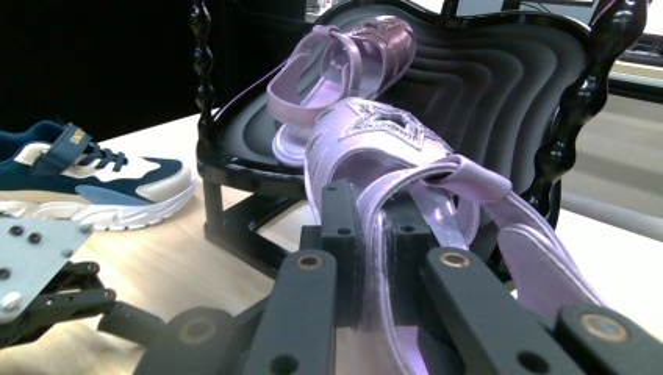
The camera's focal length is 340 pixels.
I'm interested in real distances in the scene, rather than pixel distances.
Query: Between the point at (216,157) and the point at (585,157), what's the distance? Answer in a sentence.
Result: The Euclidean distance from the point at (216,157) to the point at (585,157) measures 178.7 cm.
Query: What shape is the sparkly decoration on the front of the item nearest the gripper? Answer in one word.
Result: Star
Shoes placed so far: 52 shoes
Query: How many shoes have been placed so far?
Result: 52 shoes
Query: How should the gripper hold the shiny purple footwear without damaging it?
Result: Grip it gently by the strap or side and avoid scraping the sparkly decoration.
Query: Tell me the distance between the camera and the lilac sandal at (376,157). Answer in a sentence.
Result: The camera sees the lilac sandal at (376,157) at a depth of 12.0 cm.
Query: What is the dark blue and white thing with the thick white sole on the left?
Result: It is a sneaker with a strap across the top.
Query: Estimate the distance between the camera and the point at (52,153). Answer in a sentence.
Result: In camera coordinates, the point at (52,153) has a depth of 29.4 cm.
